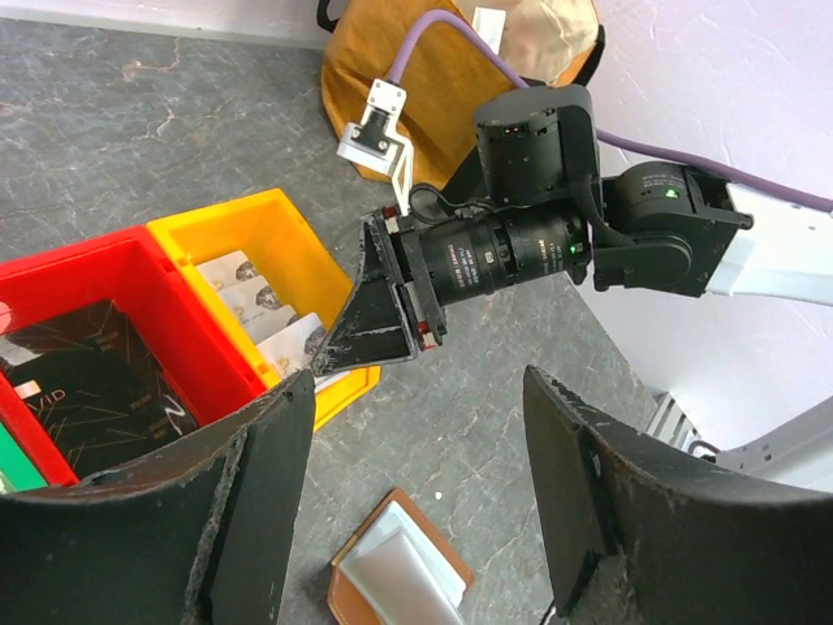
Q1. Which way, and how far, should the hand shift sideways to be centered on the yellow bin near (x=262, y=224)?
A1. 13.3cm left

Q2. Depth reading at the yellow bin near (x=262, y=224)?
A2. 42.9cm

